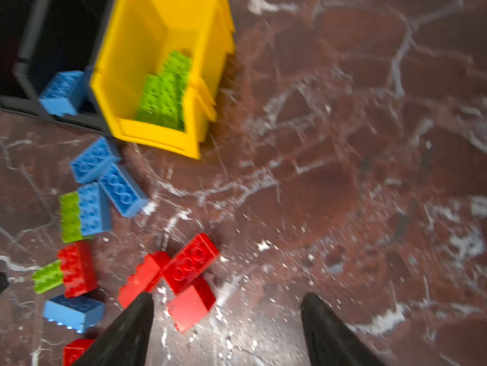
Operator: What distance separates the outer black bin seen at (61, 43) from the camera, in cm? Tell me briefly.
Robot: The z-distance from the camera to the outer black bin seen at (61, 43) is 28.8 cm.
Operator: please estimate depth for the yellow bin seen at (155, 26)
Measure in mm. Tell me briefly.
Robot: In camera coordinates, the yellow bin seen at (155, 26) has a depth of 276 mm.
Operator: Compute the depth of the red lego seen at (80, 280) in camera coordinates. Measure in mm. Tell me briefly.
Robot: The depth of the red lego seen at (80, 280) is 274 mm.
